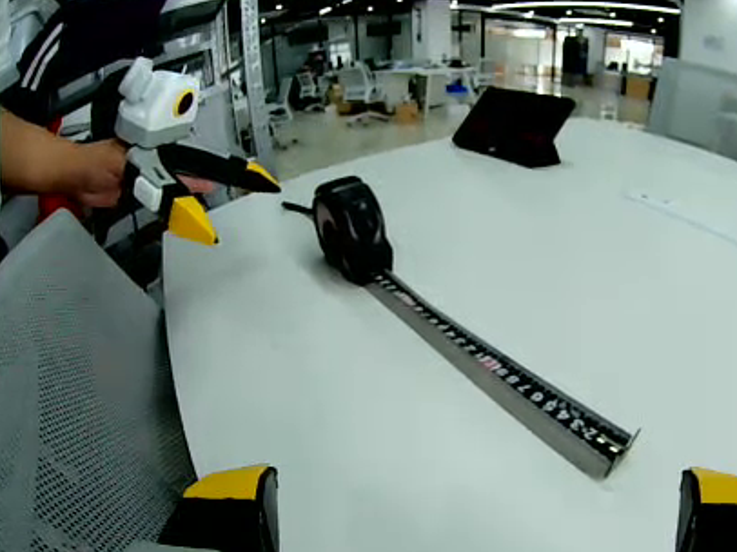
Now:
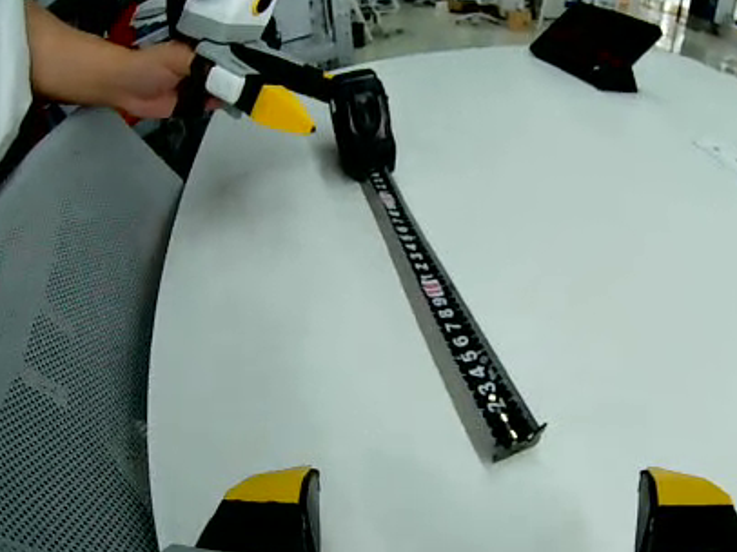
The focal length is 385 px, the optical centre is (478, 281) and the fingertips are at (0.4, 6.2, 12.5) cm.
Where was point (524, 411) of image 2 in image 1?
[614, 430]
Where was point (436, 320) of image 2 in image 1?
[510, 387]
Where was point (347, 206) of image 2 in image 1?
[360, 307]
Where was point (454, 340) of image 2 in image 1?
[532, 397]
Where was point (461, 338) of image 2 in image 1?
[536, 394]
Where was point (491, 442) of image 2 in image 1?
[602, 461]
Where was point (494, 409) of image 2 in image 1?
[591, 437]
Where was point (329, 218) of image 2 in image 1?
[345, 320]
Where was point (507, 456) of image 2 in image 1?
[615, 468]
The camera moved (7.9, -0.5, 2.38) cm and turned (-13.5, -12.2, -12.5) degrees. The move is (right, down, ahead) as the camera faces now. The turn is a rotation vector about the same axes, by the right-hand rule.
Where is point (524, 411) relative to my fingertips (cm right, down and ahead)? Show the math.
Same point in image 1: (614, 430)
Lens distortion: large, but it mostly cancels out here
Corrected for the turn = (614, 430) rotated by (13.5, 12.2, 12.5) degrees = (673, 377)
Shift in x = 673 - 524 = 149 px
Pixels from centre = 673 - 478 = 195 px
Depth = (focal length * move right - pixels from centre * move ahead) / shift = (385 * 7.9 - 195 * 2.38) / 149 = (3041.5 - 464.1) / 149 = 2577.4 / 149 = 17.3 cm
Right of the camera ≈ 2.1 cm
Down from the camera ≈ 6.1 cm
From the fingertips = (right, down, depth) - fingertips = (2.1, 6.1, 17.3) - (0.4, 6.2, 12.5) = (1.7, -0.1, 4.8) cm
Would closing now pinch that exact spot? no
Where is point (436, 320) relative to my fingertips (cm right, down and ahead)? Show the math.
Same point in image 1: (510, 387)
Lens distortion: small
Corrected for the turn = (510, 387) rotated by (13.5, 12.2, 12.5) degrees = (578, 309)
Shift in x = 578 - 436 = 142 px
Pixels from centre = 578 - 478 = 100 px
Depth = (focal length * move right - pixels from centre * move ahead) / shift = (385 * 7.9 - 100 * 2.38) / 142 = (3041.5 - 238) / 142 = 2803.5 / 142 = 19.7 cm
Right of the camera = (x - centre x) * depth / focal length = (436 - 478) * 19.7 / 385 = -2.1 cm
Down from the camera = (y - centre y) * depth / focal length = (320 - 281) * 19.7 / 385 = 2.0 cm
From the fingertips = (right, down, depth) - fingertips = (-2.1, 2.0, 19.7) - (0.4, 6.2, 12.5) = (-2.5, -4.2, 7.2) cm
Would closing now pinch that exact spot? no
